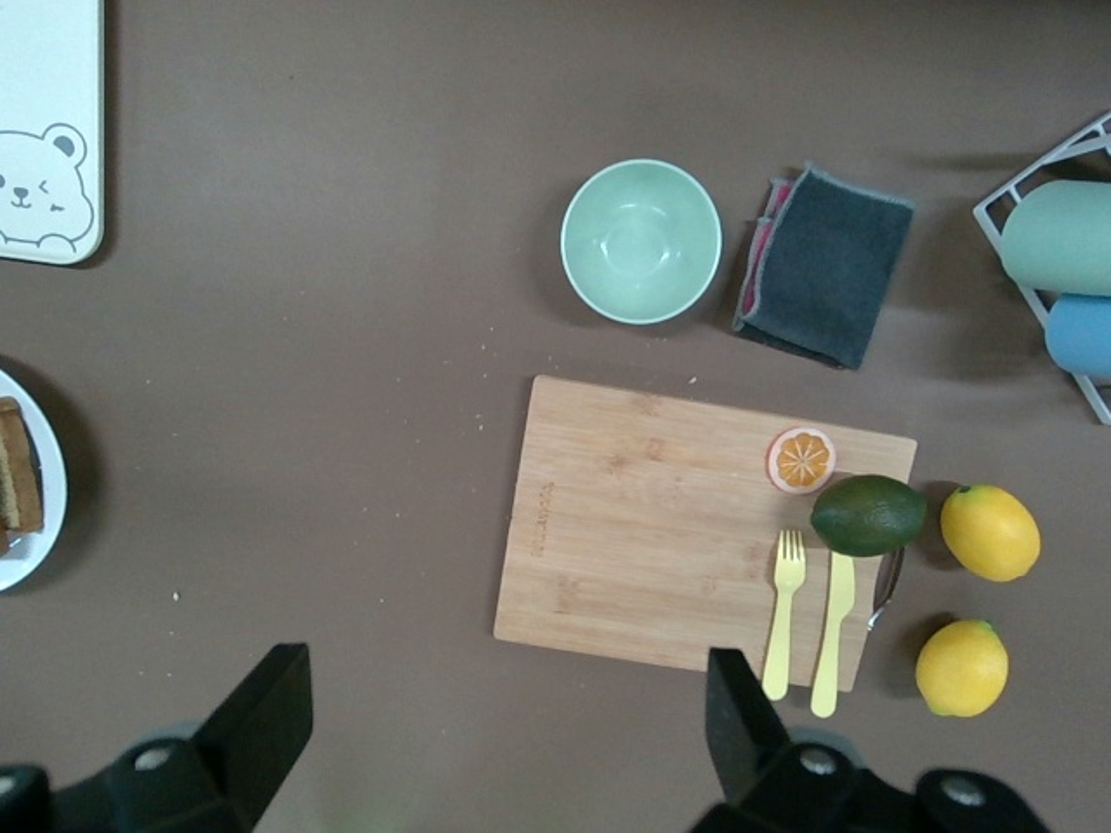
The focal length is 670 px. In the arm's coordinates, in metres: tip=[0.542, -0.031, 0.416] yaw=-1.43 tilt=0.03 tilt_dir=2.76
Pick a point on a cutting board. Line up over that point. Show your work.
Cutting board: pixel (650, 512)
Spot straight below the gripper: (550, 421)
Error right in the picture ≈ 0.086 m
Error up in the picture ≈ -0.081 m
Picture right, in the arm's axes = (cos(yaw), sin(yaw)) = (cos(-1.43), sin(-1.43)) = (0.140, -0.990)
Picture up, in the arm's axes = (-sin(yaw), cos(yaw)) = (0.990, 0.140)
Move = error right × picture right + error up × picture up = 0.086 × (0.140, -0.990) + (-0.081) × (0.990, 0.140) = (-0.068, -0.096) m
New position = tip + move = (0.542, -0.031) + (-0.068, -0.096) = (0.474, -0.127) m
Length of the move = √((-0.068)² + (-0.096)²) = 0.118 m
Lined up before moving (within 0.02 m)? 0.118 ≥ 0.02, so no
